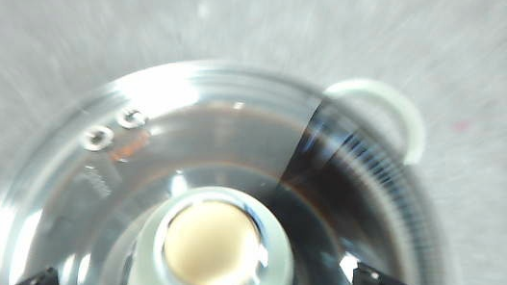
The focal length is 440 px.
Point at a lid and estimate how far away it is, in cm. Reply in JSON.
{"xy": [63, 199], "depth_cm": 25.6}
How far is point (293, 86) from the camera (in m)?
0.272
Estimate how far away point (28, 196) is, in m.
0.243
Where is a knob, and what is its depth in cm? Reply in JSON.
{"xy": [209, 267], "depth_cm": 17.4}
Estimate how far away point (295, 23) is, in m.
0.439
